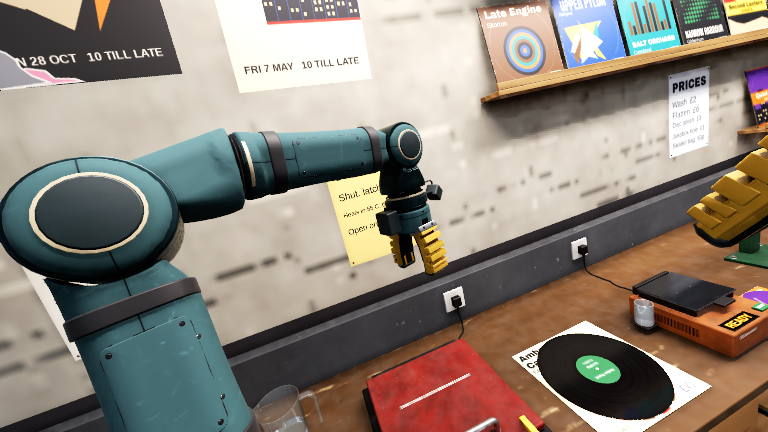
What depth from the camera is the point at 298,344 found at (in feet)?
3.106

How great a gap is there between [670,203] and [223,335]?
2085mm

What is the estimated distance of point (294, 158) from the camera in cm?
31.3

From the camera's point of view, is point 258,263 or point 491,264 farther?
point 491,264

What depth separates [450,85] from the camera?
102.2cm

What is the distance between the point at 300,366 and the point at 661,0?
2145mm

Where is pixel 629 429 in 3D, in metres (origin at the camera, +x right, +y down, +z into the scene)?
(0.555, 0.483, 0.623)

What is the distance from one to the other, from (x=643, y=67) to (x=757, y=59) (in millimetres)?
872

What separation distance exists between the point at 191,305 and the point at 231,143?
0.155m

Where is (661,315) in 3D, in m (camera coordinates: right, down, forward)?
(0.850, 0.305, 0.844)

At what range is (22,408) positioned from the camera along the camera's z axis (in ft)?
2.614

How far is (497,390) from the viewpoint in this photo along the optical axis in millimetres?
701

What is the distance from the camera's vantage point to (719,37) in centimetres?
130.8

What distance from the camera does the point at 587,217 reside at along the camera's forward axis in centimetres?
131.4

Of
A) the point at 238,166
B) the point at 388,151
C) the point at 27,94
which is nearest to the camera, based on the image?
the point at 238,166

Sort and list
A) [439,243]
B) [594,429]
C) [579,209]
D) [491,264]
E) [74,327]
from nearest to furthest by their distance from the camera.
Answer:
[74,327]
[439,243]
[594,429]
[491,264]
[579,209]

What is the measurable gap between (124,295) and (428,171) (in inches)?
37.17

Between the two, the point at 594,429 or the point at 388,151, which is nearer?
the point at 388,151

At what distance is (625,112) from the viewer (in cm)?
128.4

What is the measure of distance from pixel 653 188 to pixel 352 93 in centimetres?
159.1

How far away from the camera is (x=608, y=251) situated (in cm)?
131.0

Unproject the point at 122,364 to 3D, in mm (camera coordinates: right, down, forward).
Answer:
(-188, 107, 198)

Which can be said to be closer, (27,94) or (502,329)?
(27,94)
